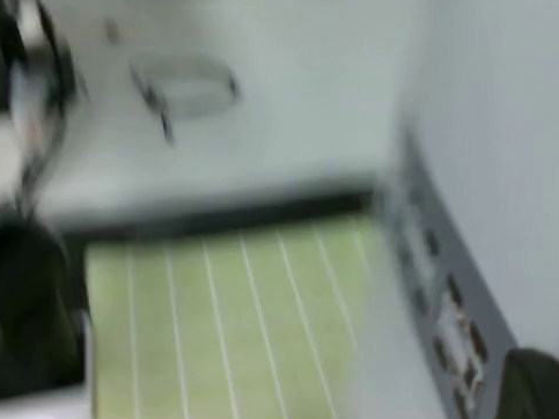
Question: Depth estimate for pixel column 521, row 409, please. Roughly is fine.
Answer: 10 cm

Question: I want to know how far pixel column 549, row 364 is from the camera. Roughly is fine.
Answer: 11 cm

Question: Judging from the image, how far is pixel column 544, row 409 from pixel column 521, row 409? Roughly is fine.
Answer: 1 cm

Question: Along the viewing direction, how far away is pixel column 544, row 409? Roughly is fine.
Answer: 9 cm

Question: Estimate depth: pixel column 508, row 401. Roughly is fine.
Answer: 11 cm

